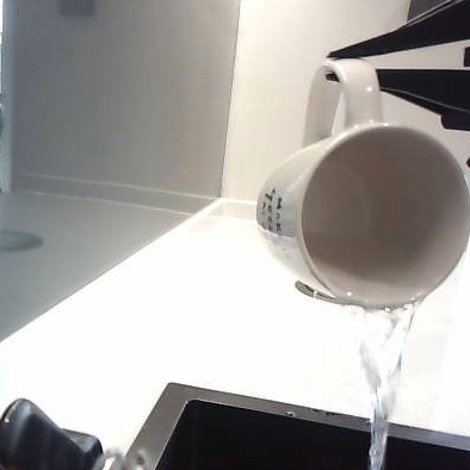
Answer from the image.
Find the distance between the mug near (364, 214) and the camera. 31.2 centimeters
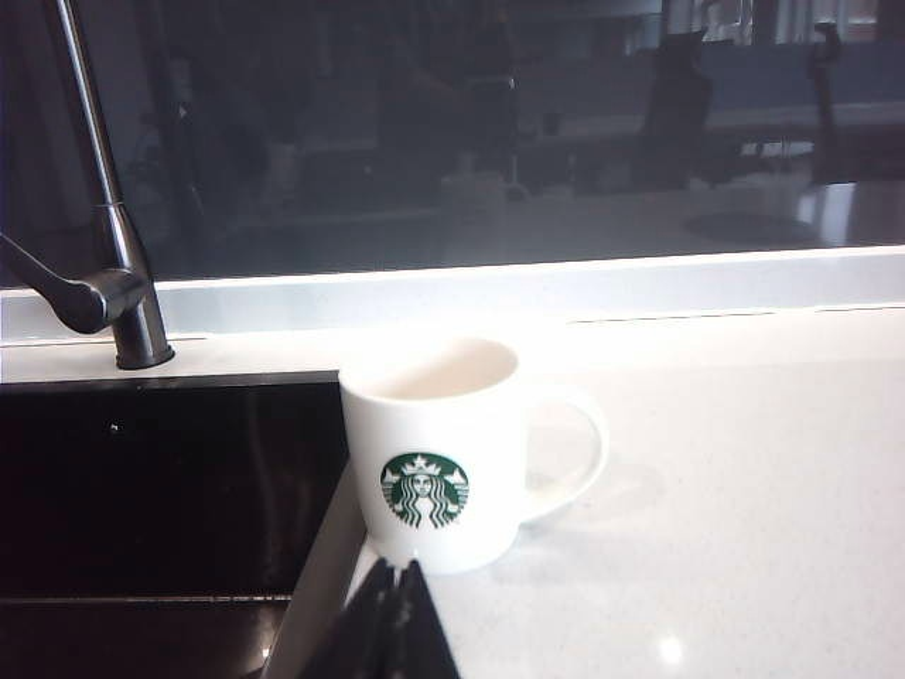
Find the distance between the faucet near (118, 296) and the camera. 52.3 centimeters
